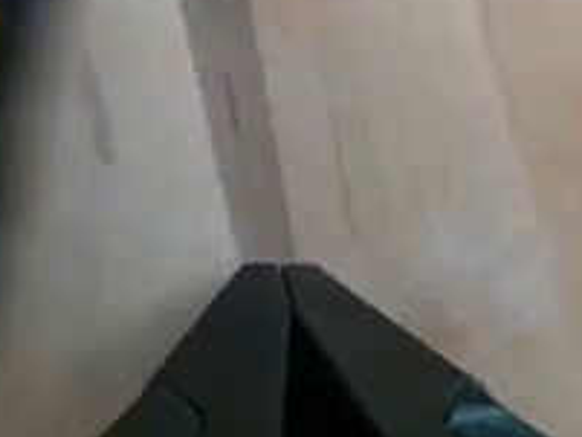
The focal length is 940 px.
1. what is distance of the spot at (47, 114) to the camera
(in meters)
0.109 m
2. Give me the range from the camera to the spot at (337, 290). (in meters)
0.098 m
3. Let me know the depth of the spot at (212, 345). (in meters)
0.082 m
